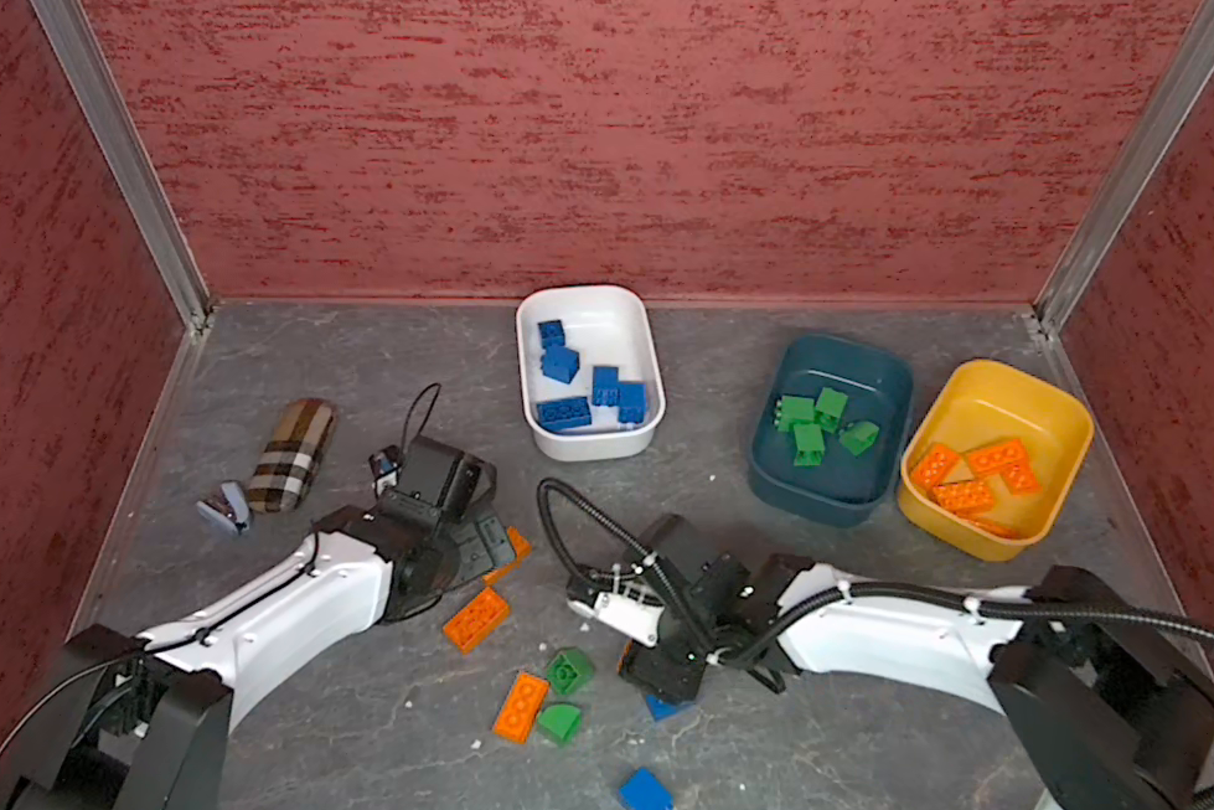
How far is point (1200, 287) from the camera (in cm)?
98.4
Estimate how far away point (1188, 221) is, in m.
1.00
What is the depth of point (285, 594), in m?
0.56
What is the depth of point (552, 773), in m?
0.85
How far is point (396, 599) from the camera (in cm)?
65.7
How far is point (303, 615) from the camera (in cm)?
55.2
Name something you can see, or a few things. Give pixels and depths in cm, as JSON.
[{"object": "plaid brown cylinder", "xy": [310, 424], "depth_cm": 106.8}, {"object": "small grey clip object", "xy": [228, 511], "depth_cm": 100.9}]
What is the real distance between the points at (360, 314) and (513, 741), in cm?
62.3
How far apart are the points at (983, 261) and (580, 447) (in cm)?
61.5
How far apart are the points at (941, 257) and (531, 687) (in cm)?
77.9
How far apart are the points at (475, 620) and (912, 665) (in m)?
0.49
